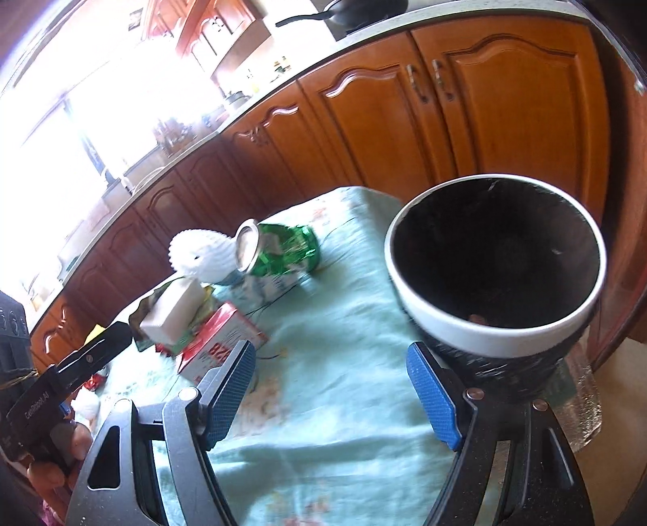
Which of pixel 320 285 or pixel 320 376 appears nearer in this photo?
pixel 320 376

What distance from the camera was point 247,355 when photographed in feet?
0.36

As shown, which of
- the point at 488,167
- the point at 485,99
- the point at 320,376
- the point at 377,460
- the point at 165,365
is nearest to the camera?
the point at 377,460

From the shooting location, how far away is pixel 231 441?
156 millimetres

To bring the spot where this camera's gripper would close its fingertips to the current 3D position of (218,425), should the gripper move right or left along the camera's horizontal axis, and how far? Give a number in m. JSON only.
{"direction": "left", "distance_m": 0.040}

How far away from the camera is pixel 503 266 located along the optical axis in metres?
0.25

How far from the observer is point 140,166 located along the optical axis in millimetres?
1371

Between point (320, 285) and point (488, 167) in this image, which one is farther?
point (488, 167)

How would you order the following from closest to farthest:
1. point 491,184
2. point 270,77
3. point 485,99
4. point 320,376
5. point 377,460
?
point 377,460 → point 320,376 → point 491,184 → point 485,99 → point 270,77

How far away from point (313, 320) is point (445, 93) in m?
0.62

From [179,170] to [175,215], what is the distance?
285 millimetres

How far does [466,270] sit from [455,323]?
6.60 inches

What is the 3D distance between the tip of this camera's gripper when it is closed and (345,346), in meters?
0.06

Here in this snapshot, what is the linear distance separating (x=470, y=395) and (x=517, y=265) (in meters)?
0.26

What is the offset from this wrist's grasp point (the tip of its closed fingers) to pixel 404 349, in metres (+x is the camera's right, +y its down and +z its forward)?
(0.052, 0.013, 0.034)

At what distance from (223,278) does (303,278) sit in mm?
118

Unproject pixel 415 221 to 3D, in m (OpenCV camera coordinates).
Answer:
(0.090, -0.060, 0.244)

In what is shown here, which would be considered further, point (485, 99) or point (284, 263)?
point (485, 99)

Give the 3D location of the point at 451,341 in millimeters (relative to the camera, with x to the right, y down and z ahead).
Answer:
(77, 39, 139)

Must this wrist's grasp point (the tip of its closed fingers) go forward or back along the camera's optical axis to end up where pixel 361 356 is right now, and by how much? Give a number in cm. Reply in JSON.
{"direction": "forward", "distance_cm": 4.2}

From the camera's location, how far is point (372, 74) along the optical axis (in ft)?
1.69

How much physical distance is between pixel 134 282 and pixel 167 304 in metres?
1.46

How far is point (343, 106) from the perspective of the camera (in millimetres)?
672

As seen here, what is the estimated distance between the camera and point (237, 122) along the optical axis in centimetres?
109.6

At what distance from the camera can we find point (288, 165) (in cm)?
113.3

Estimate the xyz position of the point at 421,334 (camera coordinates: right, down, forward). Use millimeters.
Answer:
(65, 40, 165)

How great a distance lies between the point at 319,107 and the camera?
73.3cm
